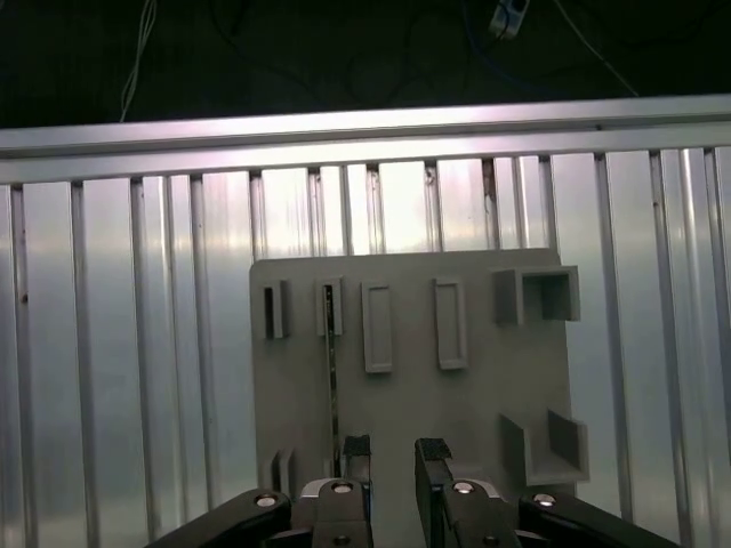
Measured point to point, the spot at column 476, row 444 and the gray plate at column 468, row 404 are 27 mm apart.
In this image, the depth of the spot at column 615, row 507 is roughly 304 mm.
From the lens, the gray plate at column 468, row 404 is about 296 mm away.
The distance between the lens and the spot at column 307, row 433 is 292 mm.
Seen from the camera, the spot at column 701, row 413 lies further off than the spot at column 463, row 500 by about 200 mm.
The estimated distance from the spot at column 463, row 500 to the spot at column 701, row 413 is 292 mm.
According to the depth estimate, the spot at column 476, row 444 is 295 mm from the camera.
